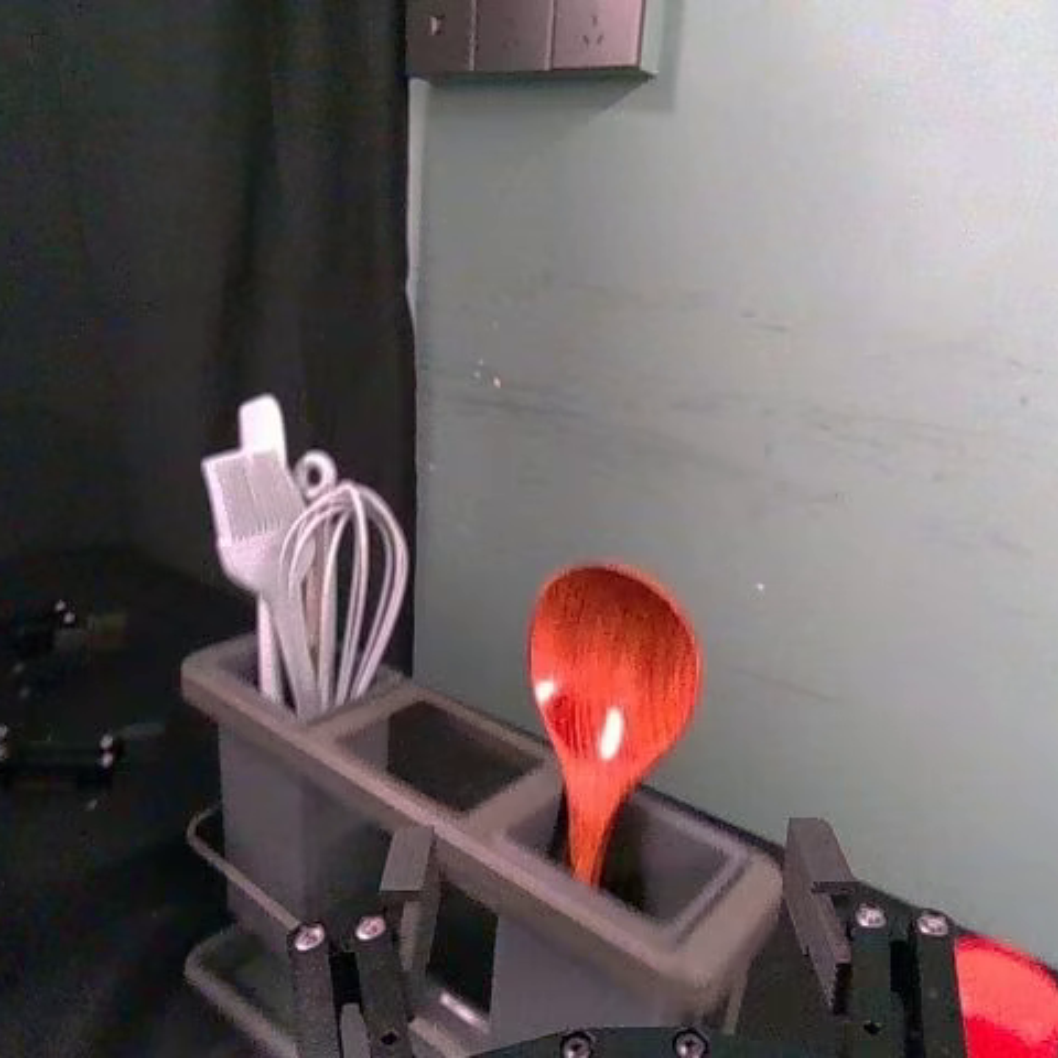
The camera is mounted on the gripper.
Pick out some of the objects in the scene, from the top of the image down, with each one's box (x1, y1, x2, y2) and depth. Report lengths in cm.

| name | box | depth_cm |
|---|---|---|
| white spatula | [238, 395, 287, 703] | 35.1 |
| white whisk | [280, 481, 410, 721] | 32.9 |
| red wooden spoon | [529, 564, 701, 886] | 27.9 |
| gray utensil holder | [183, 637, 782, 1056] | 23.6 |

